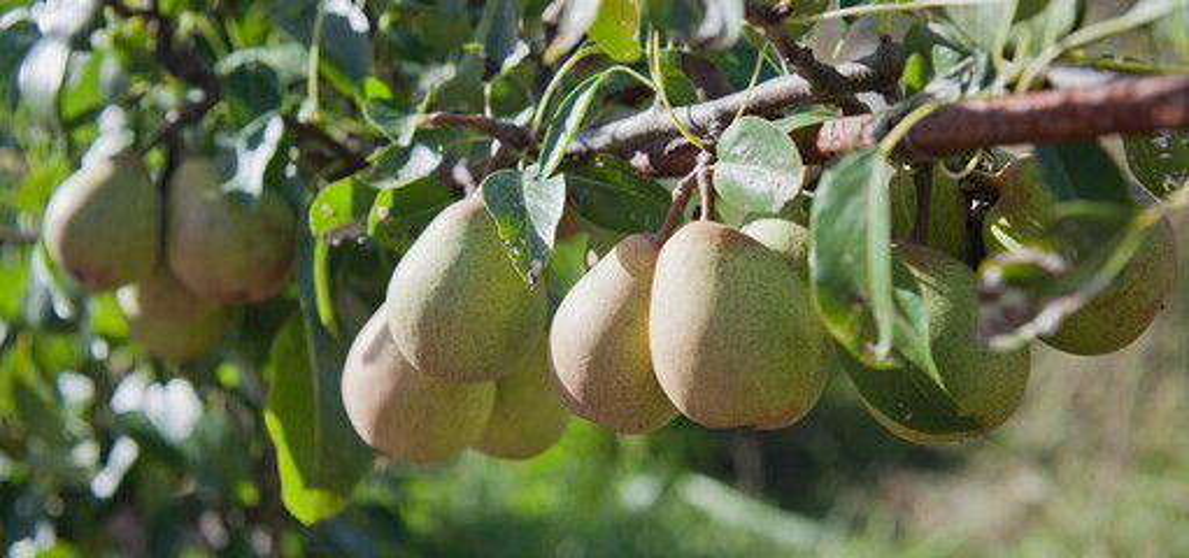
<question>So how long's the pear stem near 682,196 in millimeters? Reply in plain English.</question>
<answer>I make the pear stem near 682,196 about 36 millimetres.</answer>
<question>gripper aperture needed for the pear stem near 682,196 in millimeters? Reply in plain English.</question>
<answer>Something like 6 millimetres.</answer>
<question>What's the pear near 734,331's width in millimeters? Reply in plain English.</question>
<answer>Best guess: 55 millimetres.</answer>
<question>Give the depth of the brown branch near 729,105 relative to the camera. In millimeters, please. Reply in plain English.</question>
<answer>Approximately 581 millimetres.</answer>
